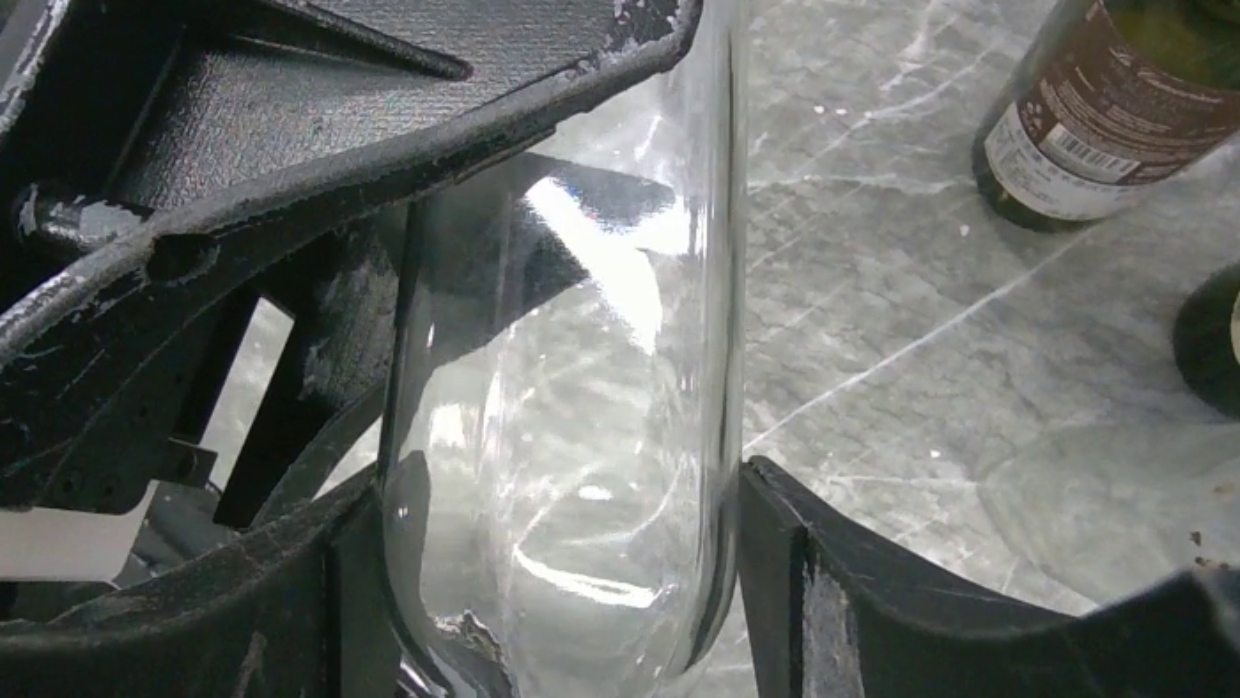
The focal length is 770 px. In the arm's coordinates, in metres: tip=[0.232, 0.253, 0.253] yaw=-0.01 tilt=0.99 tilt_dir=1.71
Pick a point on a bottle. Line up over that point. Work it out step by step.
Bottle: at (571, 449)
Spot straight below the gripper: (581, 470)
Offset right in the image ~ 0.005 m
Offset up in the image ~ 0.004 m
Image right, in the arm's axes = (cos(yaw), sin(yaw)) = (cos(-0.01), sin(-0.01)) = (1.000, -0.010)
Image up, in the arm's axes = (-sin(yaw), cos(yaw)) = (0.010, 1.000)
Move = offset right * image right + offset up * image up = 0.005 * (1.000, -0.010) + 0.004 * (0.010, 1.000) = (0.005, 0.004) m
Target = tip + move = (0.232, 0.253) + (0.005, 0.004) = (0.237, 0.257) m
Length of the move = sqrt(0.005**2 + 0.004**2) = 0.006 m
Lined up already (within 0.02 m)? 0.006 < 0.02, so yes
